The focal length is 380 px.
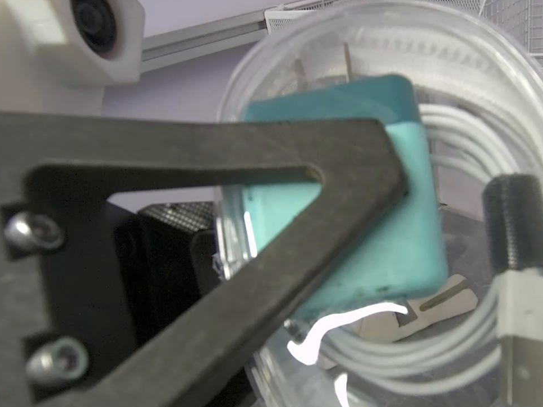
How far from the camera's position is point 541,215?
0.236 ft

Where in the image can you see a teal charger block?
[373,243]

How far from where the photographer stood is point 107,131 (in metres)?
0.080

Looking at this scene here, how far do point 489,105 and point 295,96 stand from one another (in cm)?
4.6

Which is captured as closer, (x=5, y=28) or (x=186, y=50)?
(x=5, y=28)

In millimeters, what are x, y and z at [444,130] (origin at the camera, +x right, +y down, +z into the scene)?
(42, -17, 86)

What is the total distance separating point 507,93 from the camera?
8.0 centimetres

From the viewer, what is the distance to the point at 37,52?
0.372 ft

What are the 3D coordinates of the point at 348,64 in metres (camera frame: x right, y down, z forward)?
(0.020, -0.033, 0.097)

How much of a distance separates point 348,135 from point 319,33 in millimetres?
35

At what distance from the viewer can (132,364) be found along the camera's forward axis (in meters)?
0.064

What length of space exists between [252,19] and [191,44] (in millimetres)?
85

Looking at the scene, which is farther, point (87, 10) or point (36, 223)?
point (87, 10)

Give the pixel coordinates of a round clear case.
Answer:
(472, 109)

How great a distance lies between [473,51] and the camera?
8.5 centimetres

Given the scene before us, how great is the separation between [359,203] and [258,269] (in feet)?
0.075

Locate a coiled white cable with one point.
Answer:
[426,360]

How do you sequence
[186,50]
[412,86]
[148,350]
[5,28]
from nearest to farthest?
1. [148,350]
2. [412,86]
3. [5,28]
4. [186,50]

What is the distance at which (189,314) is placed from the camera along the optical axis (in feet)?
0.222

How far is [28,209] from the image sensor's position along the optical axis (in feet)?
0.246
